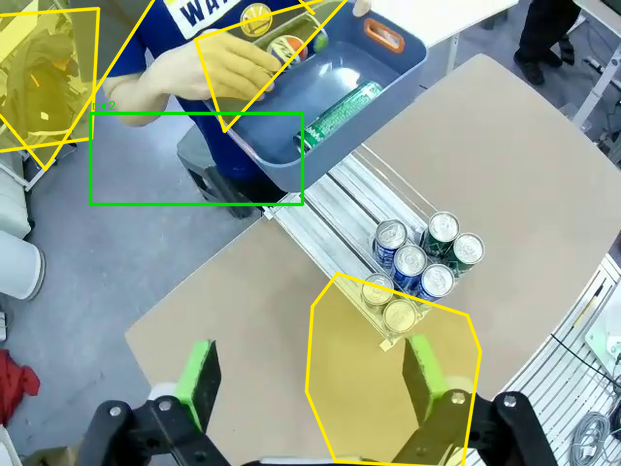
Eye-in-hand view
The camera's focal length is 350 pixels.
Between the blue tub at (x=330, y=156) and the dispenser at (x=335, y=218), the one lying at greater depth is the dispenser.
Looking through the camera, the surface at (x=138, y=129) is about 212.5 cm away.
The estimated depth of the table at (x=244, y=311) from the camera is 69.0 cm.
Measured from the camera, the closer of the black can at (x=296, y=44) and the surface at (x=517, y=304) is the black can at (x=296, y=44).
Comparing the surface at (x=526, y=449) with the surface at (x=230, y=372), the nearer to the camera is the surface at (x=526, y=449).
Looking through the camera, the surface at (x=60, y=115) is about 180.7 cm away.
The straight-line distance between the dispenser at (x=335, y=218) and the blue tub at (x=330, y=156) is 28.6 cm.
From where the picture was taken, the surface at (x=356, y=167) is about 74.8 cm away.
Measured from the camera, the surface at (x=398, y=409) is 58.3 cm away.
